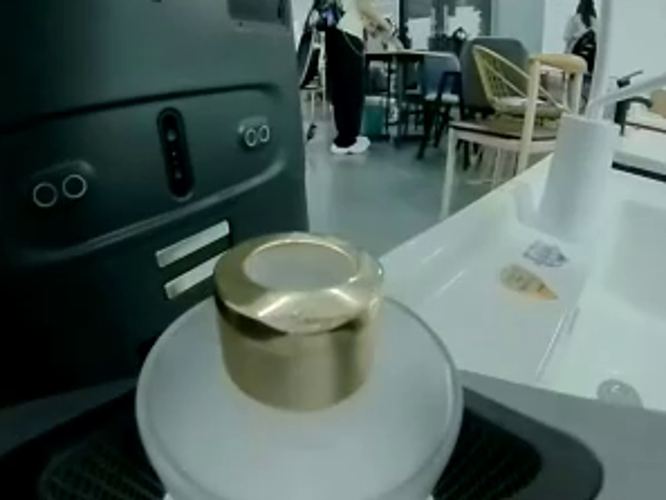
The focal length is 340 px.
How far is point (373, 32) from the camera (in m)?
2.08
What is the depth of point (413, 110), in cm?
281.6
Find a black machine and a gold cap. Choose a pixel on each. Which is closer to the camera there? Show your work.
Black machine: at (66, 30), depth ≈ 21.8 cm
Gold cap: at (294, 297), depth ≈ 6.8 cm
Comparison: 6.8 < 21.8
Closer: gold cap
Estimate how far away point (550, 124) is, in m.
1.20
